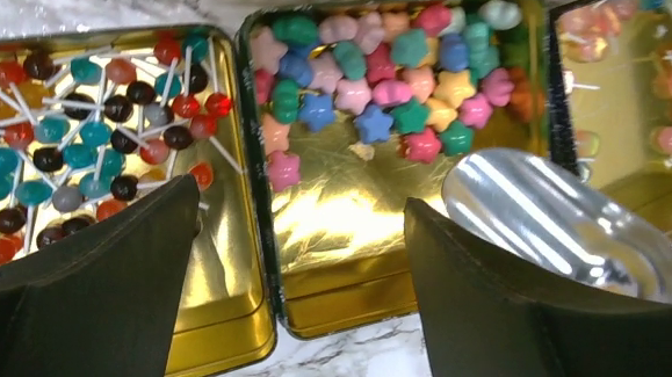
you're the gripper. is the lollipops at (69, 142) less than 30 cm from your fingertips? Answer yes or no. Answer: yes
